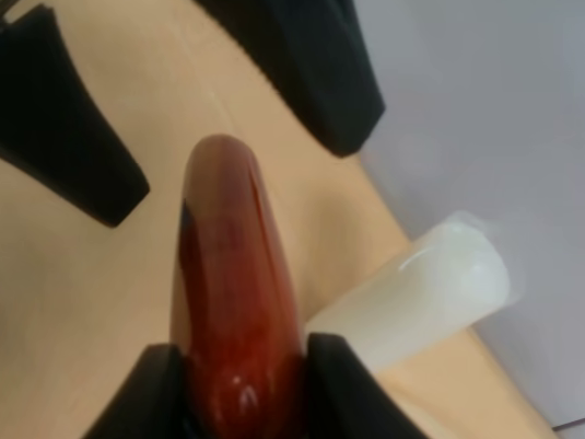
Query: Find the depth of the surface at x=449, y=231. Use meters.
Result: 0.286
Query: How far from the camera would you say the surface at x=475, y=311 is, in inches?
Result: 11.0
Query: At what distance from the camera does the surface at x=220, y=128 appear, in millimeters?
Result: 450
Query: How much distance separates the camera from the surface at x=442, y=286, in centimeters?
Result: 27.9
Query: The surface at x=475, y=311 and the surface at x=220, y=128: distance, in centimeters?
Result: 23.2
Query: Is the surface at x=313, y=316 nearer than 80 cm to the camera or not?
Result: Yes.
